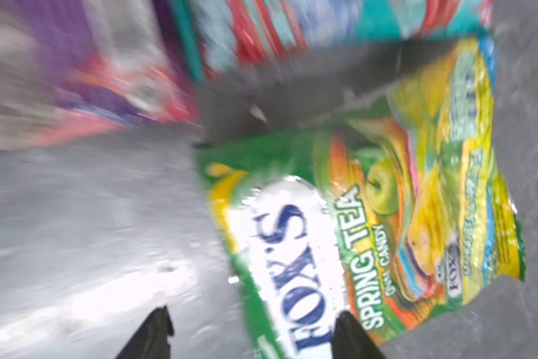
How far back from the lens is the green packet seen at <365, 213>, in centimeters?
It's about 13.8 centimetres away.

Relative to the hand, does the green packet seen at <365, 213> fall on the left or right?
That's right.

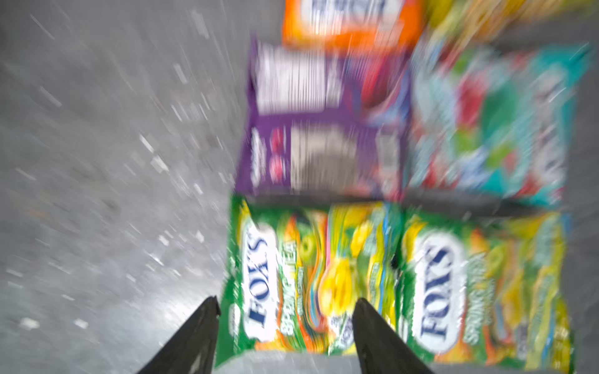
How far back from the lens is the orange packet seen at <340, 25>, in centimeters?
It's about 19.0 centimetres away.

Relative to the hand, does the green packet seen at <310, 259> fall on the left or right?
That's right.

